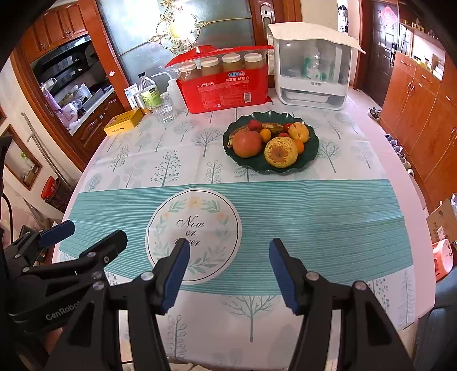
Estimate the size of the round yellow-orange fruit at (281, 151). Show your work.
True size ~ 6.4 cm
Opposite edges: (281, 136), (281, 168)
Size in the image = 168 - 136 = 32 px
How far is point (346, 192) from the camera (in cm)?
31.5
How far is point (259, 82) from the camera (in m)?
0.461
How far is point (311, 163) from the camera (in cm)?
36.9
